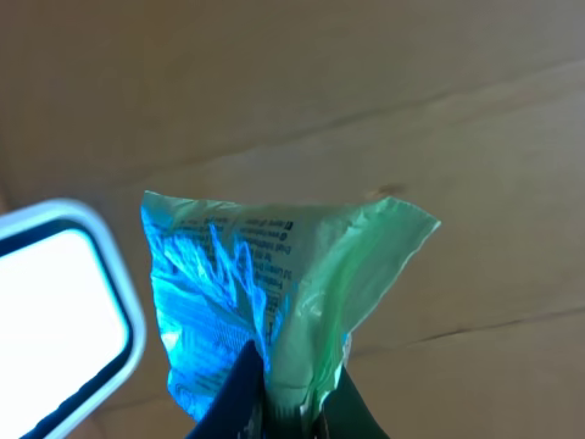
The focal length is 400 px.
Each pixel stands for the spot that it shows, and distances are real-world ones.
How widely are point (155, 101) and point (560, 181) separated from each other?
0.757 feet

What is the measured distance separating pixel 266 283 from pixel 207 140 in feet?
0.527

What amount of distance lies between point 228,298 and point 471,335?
0.194 m

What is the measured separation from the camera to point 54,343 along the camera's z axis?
14.6cm

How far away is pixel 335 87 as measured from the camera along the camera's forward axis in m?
0.214

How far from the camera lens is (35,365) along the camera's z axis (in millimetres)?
139

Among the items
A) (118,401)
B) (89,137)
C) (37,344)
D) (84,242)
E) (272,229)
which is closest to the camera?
(272,229)

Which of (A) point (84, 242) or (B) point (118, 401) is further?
(B) point (118, 401)

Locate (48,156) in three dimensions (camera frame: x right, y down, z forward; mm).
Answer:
(-146, -37, 235)

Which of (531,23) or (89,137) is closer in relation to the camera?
(531,23)

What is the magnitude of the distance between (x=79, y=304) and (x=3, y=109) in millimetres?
151

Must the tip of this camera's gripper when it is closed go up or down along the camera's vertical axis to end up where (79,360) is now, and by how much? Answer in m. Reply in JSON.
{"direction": "down", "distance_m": 0.020}

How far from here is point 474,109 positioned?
0.210 m

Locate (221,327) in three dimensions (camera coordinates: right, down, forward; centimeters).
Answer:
(-1.9, 2.9, 10.7)

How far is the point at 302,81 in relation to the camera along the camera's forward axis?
21.5 cm

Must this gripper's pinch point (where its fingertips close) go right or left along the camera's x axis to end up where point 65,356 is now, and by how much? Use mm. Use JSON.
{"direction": "left", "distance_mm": 86}

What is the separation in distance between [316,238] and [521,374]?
23.3 centimetres

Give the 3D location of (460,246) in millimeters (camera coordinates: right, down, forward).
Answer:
(97, 16, 228)

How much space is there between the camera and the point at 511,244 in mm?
225

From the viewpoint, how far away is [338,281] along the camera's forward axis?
79mm

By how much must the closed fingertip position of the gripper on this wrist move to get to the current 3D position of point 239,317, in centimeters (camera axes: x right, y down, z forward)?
(-1.4, -1.0, 0.4)

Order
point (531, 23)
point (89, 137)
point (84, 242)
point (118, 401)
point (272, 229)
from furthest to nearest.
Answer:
point (118, 401) > point (89, 137) > point (531, 23) > point (84, 242) > point (272, 229)

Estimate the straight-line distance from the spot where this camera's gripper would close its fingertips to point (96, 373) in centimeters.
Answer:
10.5

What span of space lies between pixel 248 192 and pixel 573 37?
190 millimetres

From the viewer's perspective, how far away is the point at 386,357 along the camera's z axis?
0.248m

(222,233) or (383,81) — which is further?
(383,81)

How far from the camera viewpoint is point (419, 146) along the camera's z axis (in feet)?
0.712
